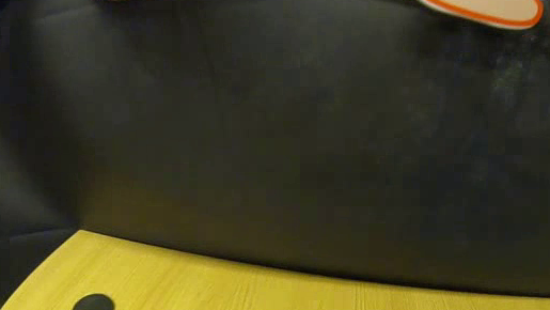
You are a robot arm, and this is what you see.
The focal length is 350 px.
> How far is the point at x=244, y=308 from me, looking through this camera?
302 millimeters
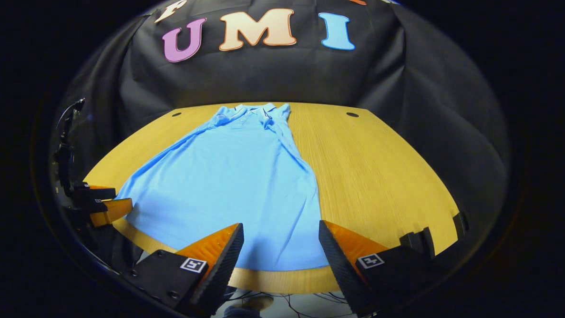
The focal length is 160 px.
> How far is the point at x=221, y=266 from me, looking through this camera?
69 millimeters
